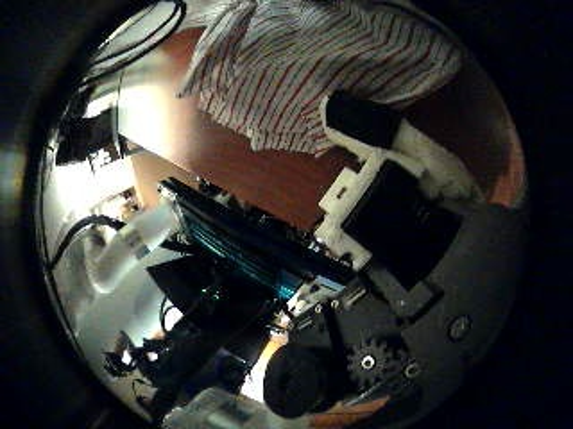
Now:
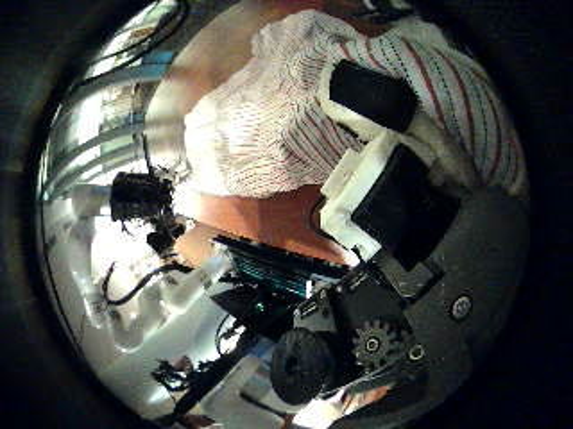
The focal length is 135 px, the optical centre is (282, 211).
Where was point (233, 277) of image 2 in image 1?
[182, 244]
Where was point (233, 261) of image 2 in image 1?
[183, 221]
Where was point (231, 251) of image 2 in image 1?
[183, 205]
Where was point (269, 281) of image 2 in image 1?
[233, 262]
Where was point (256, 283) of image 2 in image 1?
[215, 259]
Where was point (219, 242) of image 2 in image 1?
[168, 188]
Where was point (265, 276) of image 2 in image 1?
[228, 253]
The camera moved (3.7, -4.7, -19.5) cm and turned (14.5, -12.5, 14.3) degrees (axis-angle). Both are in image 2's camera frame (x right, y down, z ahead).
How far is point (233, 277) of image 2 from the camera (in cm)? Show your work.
Match in image 1: (182, 244)
Lens distortion: too large to triangulate
Depth by eye: about 56.9 cm
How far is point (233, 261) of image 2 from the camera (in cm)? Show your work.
Match in image 1: (183, 221)
Lens distortion: too large to triangulate
Depth by eye: about 53.1 cm
